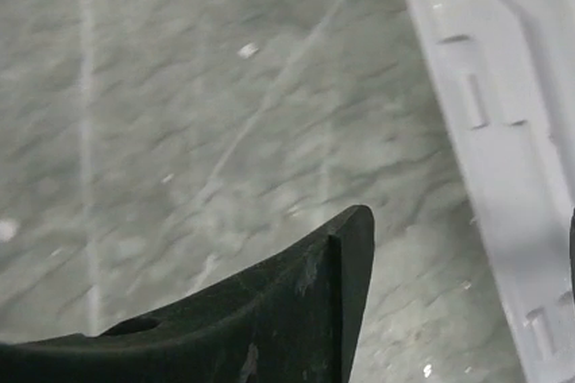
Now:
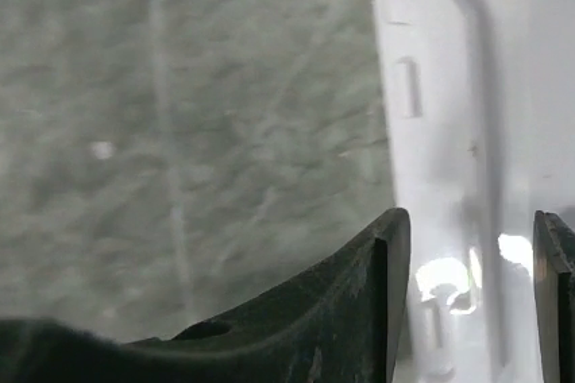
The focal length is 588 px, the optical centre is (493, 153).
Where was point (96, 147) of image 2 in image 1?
out of view
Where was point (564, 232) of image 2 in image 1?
on the gripper
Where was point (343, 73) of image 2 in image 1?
[294, 133]
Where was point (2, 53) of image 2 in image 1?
out of view
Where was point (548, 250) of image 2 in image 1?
on the gripper
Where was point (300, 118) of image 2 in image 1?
[246, 180]
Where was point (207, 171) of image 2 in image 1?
[135, 244]
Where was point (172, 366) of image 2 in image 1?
on the gripper
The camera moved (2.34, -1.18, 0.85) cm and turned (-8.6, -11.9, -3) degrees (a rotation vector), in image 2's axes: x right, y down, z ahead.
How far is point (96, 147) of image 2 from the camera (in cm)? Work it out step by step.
In image 1: out of view, so can't triangulate
Depth ≈ 20.4 cm
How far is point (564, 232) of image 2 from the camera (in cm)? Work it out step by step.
In image 1: it moves with the camera, so can't triangulate
Depth ≈ 13.0 cm
